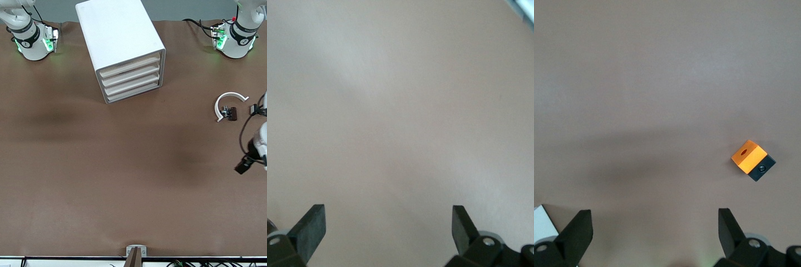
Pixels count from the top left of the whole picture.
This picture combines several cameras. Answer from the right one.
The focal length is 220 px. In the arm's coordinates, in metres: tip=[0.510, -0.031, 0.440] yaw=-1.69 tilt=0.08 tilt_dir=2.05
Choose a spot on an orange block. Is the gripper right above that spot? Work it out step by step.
Orange block: at (752, 159)
Where the gripper would land: (674, 130)
Gap right in the image ~ 0.196 m
Gap up in the image ~ -0.064 m
Image right, in the arm's axes = (cos(yaw), sin(yaw)) = (cos(-1.69), sin(-1.69)) = (-0.119, -0.993)
Image up, in the arm's axes = (-sin(yaw), cos(yaw)) = (0.993, -0.119)
Move = gap right * image right + gap up * image up = 0.196 * (-0.119, -0.993) + (-0.064) * (0.993, -0.119) = (-0.087, -0.187) m
Goal = tip + move = (0.510, -0.031) + (-0.087, -0.187) = (0.423, -0.218) m
Distance to move = sqrt((-0.087)**2 + (-0.187)**2) = 0.206 m
Lined up (within 0.02 m)? 0.206 >= 0.02, so no
